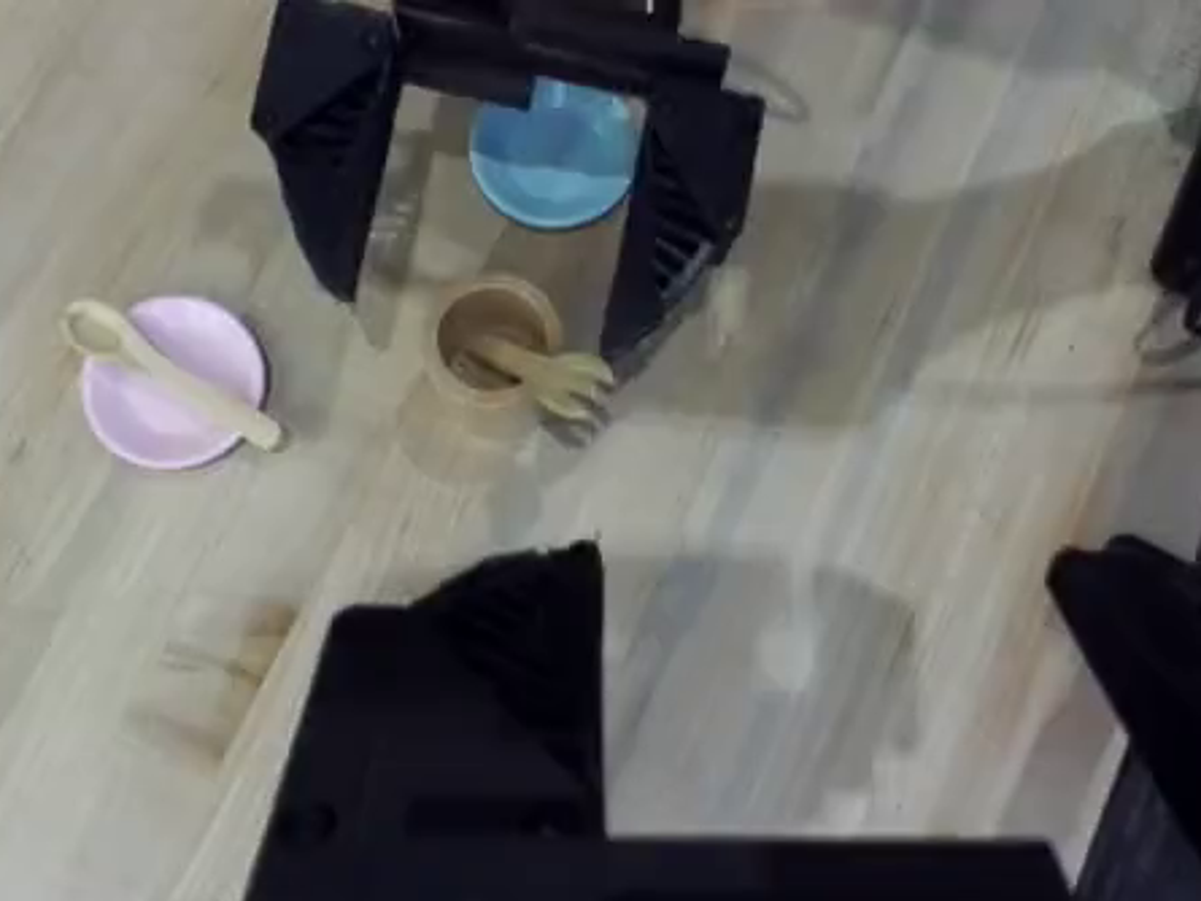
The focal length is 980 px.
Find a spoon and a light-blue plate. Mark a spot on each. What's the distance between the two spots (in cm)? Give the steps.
Spoon: pixel (101, 333), depth ≈ 43.6 cm
Light-blue plate: pixel (554, 149), depth ≈ 46.7 cm
Gap across the image ≈ 22.0 cm
Depth gap = 46.7 - 43.6 = 3.1 cm
Total distance = √(gap across the image² + depth gap²) = √(22.0² + 3.1²) = 22.2 cm
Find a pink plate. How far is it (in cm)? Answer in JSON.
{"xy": [147, 427], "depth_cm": 43.7}
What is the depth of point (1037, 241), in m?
0.48
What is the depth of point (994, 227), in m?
0.48
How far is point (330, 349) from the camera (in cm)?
45.2
